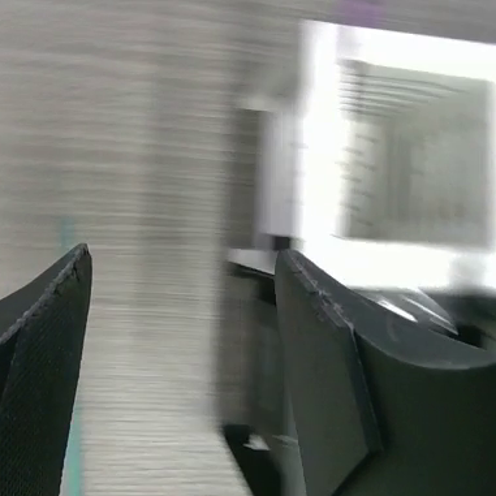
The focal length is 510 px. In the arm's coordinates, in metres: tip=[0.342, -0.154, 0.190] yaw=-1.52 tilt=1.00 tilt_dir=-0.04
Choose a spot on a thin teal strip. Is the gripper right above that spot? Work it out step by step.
Thin teal strip: pixel (73, 469)
Spot straight below the gripper: (148, 259)
Error right in the picture ≈ -0.043 m
Error up in the picture ≈ -0.125 m
Picture right, in the arm's axes = (cos(yaw), sin(yaw)) = (cos(-1.52), sin(-1.52)) = (0.051, -0.999)
Picture up, in the arm's axes = (-sin(yaw), cos(yaw)) = (0.999, 0.051)
Move = error right * picture right + error up * picture up = -0.043 * (0.051, -0.999) + (-0.125) * (0.999, 0.051) = (-0.127, 0.037) m
New position = tip + move = (0.342, -0.154) + (-0.127, 0.037) = (0.215, -0.117) m
Length of the move = sqrt((-0.127)^2 + 0.037^2) = 0.132 m
Lined up (within 0.02 m)? 0.132 >= 0.02, so no
